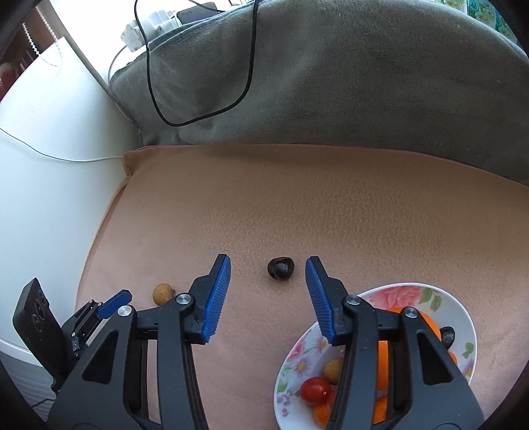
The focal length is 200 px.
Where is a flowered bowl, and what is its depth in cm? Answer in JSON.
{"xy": [430, 294], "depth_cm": 11.5}
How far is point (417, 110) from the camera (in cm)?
13.6
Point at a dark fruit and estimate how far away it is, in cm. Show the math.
Pixel: (281, 268)
Endpoints: (267, 268), (294, 268)
Apparent size = 294 − 267 = 27 px
Real size ≈ 2.5 cm
Depth = focal length × real size ÷ apparent size = 200 × 2.5 ÷ 27 = 18.5 cm
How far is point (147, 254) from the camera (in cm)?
26.5
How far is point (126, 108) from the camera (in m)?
0.308
